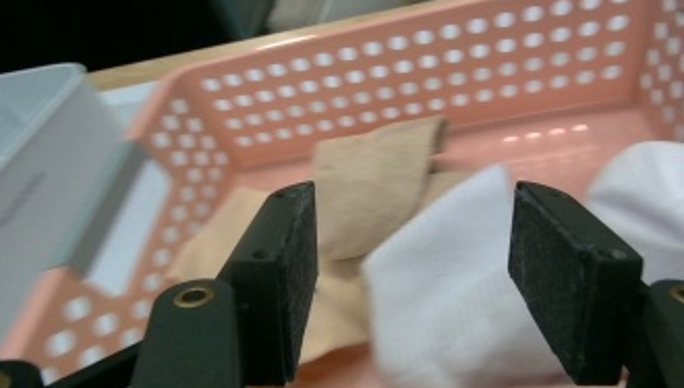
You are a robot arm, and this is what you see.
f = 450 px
<question>Distance of the spot at (x=83, y=270) from the lens? No need to be exact.</question>
<answer>20 cm</answer>
<question>Could you work out the distance between the spot at (x=40, y=216) and the spot at (x=367, y=104)? No need to be exact.</question>
<answer>22 cm</answer>
<question>What is the direct line distance between the spot at (x=179, y=117) and the spot at (x=372, y=135)? No need to be exact.</question>
<answer>12 cm</answer>
<question>Tell me the distance from the camera to the spot at (x=367, y=104). No need to be exact.</question>
<answer>29 cm</answer>
<question>Need depth of the spot at (x=179, y=117) from the camera. No need to be exact.</question>
<answer>28 cm</answer>
<question>Does the spot at (x=40, y=216) lie farther from the camera than the spot at (x=529, y=17)? (yes/no)</question>
<answer>yes</answer>
<question>Report the depth value at the spot at (x=94, y=57). No need to be exact.</question>
<answer>148 cm</answer>
